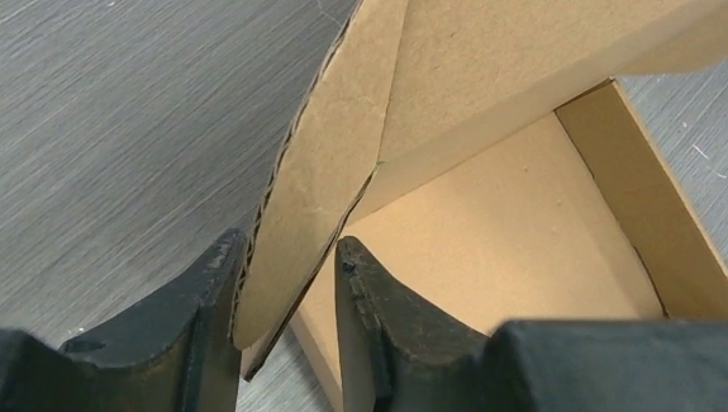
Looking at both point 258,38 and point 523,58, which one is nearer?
point 523,58

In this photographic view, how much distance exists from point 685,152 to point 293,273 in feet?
1.496

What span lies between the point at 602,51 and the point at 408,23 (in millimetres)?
60

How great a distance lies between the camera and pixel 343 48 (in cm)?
9.3

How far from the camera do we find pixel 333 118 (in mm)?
99

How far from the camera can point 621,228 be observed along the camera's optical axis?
1.445ft

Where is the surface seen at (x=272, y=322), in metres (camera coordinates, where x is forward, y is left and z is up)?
(0.117, 0.020, -0.025)

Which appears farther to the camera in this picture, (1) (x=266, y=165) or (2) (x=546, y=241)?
(2) (x=546, y=241)

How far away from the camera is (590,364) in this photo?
1.37 inches

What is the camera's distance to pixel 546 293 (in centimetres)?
41.2

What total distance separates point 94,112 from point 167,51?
0.208 feet

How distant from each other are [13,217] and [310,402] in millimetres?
217

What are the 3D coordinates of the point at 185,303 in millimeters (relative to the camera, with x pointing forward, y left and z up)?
(90, 30, -16)

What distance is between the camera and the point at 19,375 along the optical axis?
33mm

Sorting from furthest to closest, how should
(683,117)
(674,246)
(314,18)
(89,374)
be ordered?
(683,117), (674,246), (314,18), (89,374)

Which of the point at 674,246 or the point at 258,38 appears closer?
the point at 258,38

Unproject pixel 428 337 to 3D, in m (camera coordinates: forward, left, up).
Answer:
(0.078, -0.009, -0.018)

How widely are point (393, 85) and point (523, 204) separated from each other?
13.05 inches

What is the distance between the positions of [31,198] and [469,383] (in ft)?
1.120

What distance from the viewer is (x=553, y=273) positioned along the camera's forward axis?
0.416 metres

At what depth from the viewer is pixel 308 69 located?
0.379m

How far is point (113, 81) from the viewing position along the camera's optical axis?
0.335 meters

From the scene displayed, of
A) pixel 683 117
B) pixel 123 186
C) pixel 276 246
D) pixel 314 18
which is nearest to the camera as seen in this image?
pixel 276 246
